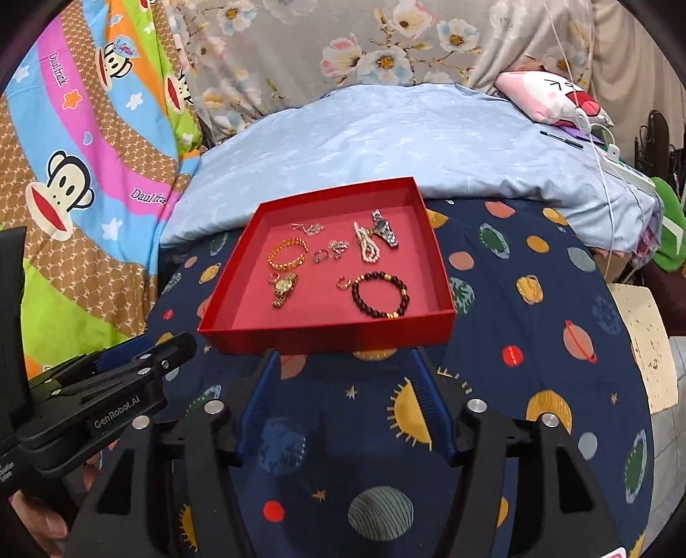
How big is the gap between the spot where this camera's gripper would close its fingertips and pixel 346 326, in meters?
0.08

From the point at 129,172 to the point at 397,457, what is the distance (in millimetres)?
820

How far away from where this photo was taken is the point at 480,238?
302mm

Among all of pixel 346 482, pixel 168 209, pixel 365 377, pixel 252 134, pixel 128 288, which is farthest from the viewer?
pixel 252 134

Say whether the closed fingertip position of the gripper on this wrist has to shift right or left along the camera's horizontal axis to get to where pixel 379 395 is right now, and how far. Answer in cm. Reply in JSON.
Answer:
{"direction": "right", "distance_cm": 2.8}

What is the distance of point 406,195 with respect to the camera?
367 millimetres

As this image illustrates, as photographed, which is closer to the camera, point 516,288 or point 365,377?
point 365,377

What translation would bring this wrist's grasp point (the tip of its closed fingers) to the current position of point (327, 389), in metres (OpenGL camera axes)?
(-0.016, -0.052, -0.094)

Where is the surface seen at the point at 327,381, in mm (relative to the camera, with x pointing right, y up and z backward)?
(-15, -82, -227)

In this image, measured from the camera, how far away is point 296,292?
1.021ft

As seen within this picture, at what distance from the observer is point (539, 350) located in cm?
19.4

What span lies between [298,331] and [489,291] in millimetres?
196

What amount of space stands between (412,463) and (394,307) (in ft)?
0.49

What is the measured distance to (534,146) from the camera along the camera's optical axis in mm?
423

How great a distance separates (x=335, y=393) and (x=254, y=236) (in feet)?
0.84

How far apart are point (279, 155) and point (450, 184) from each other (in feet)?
1.38

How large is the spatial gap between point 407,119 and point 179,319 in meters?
0.72

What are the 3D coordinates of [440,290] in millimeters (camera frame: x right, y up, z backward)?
(90, -1, -238)

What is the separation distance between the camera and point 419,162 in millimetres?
414

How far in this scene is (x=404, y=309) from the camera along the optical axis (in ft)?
0.84

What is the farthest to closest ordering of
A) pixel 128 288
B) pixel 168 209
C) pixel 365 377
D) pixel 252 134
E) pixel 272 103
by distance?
pixel 272 103
pixel 252 134
pixel 168 209
pixel 128 288
pixel 365 377

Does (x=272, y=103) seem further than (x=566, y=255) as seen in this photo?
Yes

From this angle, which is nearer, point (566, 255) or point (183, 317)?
point (566, 255)

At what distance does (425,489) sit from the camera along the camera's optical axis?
148mm

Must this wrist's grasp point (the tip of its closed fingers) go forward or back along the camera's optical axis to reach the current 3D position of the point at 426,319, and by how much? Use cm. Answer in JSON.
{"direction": "forward", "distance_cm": 6.7}

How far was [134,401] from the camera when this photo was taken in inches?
3.14

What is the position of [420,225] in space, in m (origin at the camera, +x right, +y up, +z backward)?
(0.099, 0.084, -0.332)
